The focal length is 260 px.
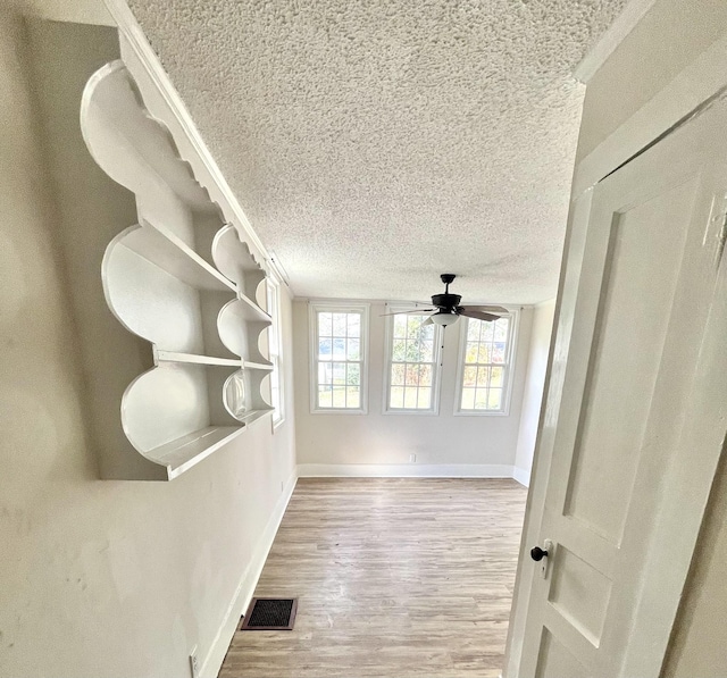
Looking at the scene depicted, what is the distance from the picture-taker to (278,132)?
37.0 inches

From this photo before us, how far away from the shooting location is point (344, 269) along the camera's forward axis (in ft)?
8.00

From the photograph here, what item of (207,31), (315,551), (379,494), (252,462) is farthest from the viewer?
(379,494)

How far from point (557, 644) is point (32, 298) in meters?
1.70

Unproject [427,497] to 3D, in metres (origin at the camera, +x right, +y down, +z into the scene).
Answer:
(0.79, 1.96, 3.26)

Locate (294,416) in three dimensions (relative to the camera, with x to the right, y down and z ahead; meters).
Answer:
(-0.96, 1.08, 3.68)

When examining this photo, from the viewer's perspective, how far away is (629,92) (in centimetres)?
66

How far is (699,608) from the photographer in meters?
0.49

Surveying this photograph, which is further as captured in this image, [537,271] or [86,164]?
[537,271]

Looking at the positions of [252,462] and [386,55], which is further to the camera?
[252,462]

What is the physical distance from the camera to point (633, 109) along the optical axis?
658 millimetres

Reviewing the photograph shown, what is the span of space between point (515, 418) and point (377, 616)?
308 centimetres

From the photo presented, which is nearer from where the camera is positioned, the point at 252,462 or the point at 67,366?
the point at 67,366

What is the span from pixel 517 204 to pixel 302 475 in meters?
3.92

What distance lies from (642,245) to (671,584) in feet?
2.39

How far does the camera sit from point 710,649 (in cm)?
47

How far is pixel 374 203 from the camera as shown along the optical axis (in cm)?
136

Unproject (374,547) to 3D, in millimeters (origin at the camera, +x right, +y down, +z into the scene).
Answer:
(97, 1882, 2381)

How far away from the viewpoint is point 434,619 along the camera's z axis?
175cm

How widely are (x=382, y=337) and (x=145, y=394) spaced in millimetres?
3112

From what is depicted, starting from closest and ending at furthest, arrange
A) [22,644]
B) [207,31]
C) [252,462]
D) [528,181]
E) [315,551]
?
[22,644], [207,31], [528,181], [252,462], [315,551]

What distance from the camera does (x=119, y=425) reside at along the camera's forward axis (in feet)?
2.09

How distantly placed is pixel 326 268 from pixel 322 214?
941 mm
